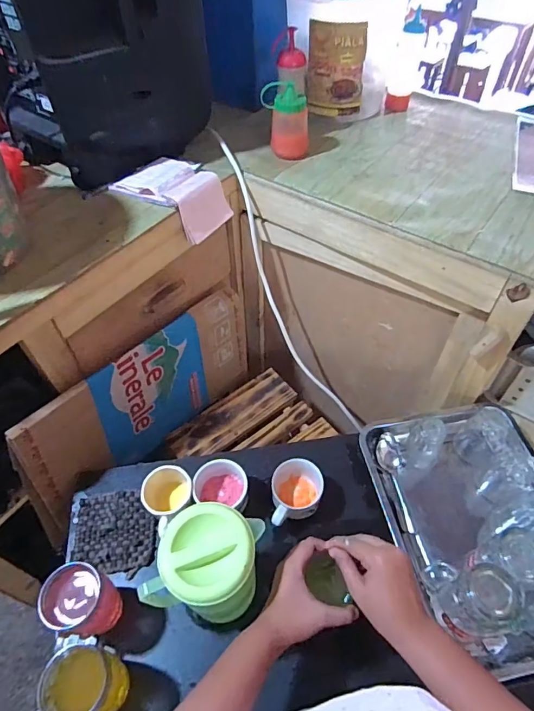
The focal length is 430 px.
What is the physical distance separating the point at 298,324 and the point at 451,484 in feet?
1.589

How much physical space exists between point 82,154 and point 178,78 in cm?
21.5

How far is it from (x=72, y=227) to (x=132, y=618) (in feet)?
2.072

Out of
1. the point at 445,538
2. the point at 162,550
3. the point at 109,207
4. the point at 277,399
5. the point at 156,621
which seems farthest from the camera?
the point at 277,399

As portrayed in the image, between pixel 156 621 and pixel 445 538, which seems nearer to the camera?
pixel 156 621

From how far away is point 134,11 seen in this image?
660mm

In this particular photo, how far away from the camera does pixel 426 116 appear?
997mm

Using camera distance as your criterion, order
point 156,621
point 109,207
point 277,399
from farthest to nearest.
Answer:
1. point 277,399
2. point 109,207
3. point 156,621

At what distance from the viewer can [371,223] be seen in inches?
29.03

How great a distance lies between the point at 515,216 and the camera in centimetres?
73.6

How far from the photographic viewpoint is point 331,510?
0.720m

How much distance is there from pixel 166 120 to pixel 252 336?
0.549 meters

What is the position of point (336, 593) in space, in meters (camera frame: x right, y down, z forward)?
(0.090, 0.311, 0.568)

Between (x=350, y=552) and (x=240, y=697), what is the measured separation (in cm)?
17.8

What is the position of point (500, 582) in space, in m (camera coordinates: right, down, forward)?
(0.291, 0.284, 0.541)

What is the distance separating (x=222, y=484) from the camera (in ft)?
2.422

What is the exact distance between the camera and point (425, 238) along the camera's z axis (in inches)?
27.60

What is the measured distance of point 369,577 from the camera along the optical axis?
0.472 m

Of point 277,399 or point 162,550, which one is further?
point 277,399

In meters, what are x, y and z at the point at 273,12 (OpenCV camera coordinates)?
(0.013, -0.706, 0.892)

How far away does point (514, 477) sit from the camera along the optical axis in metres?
0.703

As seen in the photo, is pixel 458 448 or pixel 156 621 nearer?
pixel 156 621

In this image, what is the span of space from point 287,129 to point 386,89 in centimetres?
34.0
